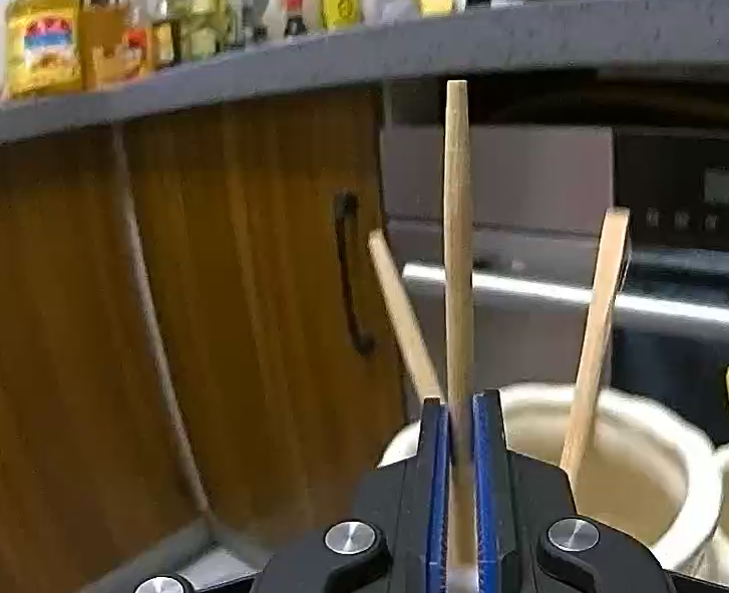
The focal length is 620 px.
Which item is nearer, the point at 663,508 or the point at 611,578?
the point at 611,578

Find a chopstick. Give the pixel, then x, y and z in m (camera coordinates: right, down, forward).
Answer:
[456, 243], at (0.021, -0.012, 0.142)

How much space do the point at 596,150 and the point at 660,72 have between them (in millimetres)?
116

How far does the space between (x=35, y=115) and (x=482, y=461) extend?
0.759m

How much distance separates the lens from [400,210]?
1.645 feet

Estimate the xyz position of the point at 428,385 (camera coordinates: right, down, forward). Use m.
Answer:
(0.017, 0.024, 0.162)

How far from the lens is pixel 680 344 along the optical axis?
0.368 meters

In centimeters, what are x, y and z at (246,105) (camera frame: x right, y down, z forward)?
(-12.2, -18.7, 59.2)

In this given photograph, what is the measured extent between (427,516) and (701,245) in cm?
33.4

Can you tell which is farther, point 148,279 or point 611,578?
point 148,279

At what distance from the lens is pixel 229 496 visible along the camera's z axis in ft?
2.988

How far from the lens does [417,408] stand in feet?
1.845

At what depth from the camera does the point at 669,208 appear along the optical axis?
355 millimetres

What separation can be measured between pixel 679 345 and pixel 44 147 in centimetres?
75.0

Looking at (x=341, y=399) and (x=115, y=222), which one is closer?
(x=341, y=399)

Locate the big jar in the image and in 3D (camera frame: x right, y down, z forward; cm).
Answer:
(624, 484), at (7.0, 5.3, 15.4)

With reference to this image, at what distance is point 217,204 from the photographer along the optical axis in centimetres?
67.4

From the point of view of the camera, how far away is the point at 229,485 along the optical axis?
89.3 cm

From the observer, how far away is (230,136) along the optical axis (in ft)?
2.044
